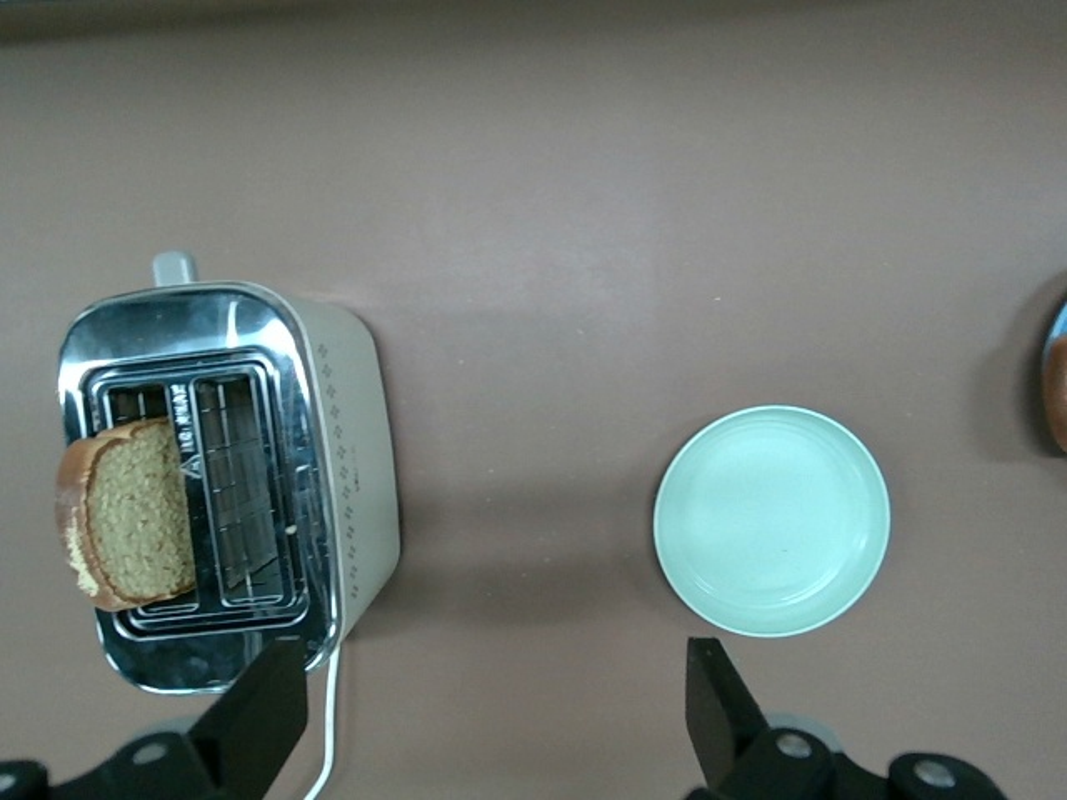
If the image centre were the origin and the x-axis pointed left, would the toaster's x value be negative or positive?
positive
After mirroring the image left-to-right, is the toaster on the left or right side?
right
